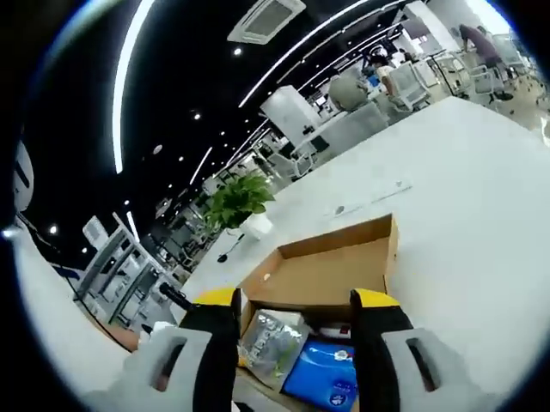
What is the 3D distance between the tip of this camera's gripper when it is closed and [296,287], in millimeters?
200

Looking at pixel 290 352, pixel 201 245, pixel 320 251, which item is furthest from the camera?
pixel 201 245

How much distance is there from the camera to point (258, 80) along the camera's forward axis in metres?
3.694

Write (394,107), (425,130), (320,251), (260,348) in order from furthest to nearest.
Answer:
(394,107)
(425,130)
(320,251)
(260,348)

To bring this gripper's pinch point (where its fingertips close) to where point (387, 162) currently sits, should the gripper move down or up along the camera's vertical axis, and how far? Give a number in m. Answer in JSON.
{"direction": "up", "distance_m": 0.228}

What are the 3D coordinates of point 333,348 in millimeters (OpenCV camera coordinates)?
(58, 181, 180)

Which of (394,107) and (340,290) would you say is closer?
(340,290)

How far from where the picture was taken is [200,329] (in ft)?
0.202

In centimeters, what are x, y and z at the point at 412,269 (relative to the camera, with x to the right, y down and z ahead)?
(20.9, 10.0, 24.5)

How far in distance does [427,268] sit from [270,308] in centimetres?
30.2

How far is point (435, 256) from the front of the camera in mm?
223

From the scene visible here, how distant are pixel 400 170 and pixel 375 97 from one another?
98.66 inches

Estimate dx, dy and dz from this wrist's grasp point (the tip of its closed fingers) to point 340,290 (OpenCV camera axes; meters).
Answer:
(0.062, 0.059, 0.106)

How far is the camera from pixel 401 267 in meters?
0.265

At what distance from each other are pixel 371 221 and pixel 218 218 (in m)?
0.699

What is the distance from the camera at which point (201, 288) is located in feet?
3.163

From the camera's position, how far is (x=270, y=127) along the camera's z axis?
5.554 meters

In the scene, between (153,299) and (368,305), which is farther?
(153,299)

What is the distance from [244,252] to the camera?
0.919 metres

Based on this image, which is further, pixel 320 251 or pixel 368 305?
pixel 320 251

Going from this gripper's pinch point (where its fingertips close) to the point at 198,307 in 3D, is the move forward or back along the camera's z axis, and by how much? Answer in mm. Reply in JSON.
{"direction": "back", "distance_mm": 49}

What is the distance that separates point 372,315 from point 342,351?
161 mm

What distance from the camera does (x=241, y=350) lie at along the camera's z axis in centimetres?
27.7

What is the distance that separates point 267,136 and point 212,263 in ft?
17.119

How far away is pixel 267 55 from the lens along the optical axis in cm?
300.7

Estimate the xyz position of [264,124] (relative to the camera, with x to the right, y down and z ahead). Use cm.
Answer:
(-83.0, -285.4, 553.0)

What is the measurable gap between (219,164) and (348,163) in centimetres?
538.0
